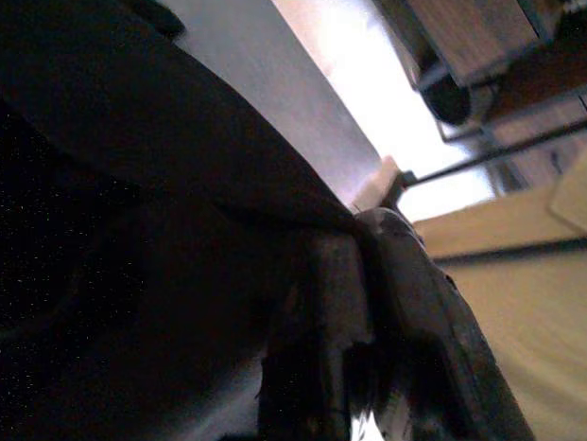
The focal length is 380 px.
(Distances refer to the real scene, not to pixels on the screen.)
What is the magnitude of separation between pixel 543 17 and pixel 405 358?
1111mm

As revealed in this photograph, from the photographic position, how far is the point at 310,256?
66 millimetres

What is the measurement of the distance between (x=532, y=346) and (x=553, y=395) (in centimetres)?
7.3

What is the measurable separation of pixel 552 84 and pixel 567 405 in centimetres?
72.1

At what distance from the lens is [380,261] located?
67 mm

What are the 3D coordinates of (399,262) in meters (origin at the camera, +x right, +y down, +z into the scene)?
(0.018, 0.007, 0.066)

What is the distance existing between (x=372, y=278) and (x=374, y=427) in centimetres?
2.4

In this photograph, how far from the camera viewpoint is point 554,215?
0.68 metres

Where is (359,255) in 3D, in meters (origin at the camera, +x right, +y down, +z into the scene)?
(0.012, 0.006, 0.069)

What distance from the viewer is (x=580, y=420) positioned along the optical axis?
0.54 m

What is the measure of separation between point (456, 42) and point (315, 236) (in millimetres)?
1075

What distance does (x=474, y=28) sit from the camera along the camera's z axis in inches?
35.50

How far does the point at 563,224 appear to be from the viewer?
661mm

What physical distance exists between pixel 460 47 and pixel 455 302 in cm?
108.6

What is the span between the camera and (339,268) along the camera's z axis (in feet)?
0.21

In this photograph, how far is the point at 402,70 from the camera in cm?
105.4

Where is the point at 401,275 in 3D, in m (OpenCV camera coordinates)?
(0.018, 0.009, 0.064)

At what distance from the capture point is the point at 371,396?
6.4 centimetres
